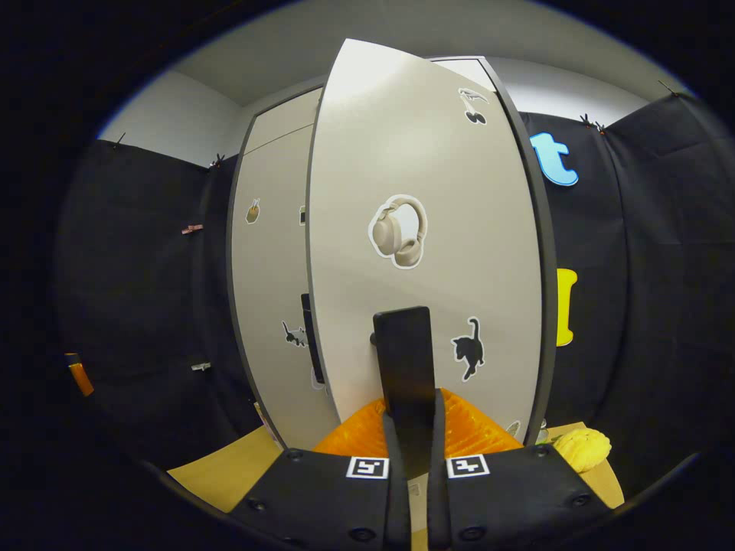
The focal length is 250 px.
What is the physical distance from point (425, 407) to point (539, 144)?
0.885m

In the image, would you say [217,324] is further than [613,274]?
Yes

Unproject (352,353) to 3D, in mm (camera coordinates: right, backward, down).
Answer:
(-10, -141, 52)

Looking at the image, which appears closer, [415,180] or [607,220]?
[415,180]

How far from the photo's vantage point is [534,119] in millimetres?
585

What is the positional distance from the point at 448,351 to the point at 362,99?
23.8 cm

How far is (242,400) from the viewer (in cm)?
66.8

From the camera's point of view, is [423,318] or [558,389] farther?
[558,389]

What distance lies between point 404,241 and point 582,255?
64.7 cm

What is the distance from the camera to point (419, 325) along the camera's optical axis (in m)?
0.131

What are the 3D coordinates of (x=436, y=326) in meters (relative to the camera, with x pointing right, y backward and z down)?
(0.045, -0.157, 0.039)

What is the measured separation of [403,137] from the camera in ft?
0.531

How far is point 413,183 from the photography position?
161mm

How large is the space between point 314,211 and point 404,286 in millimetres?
79

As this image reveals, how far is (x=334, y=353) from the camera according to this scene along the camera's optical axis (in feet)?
0.459

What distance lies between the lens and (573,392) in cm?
45.2

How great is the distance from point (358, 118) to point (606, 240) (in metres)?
0.755

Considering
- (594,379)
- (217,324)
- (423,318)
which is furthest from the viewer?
(217,324)

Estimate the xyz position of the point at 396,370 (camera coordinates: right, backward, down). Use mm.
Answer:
(14, -124, 58)

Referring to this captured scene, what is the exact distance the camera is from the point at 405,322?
0.129 meters

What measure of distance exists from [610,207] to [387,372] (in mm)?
855

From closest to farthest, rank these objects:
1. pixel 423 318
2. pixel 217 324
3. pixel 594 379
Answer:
pixel 423 318, pixel 594 379, pixel 217 324

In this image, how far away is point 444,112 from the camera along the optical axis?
170 millimetres
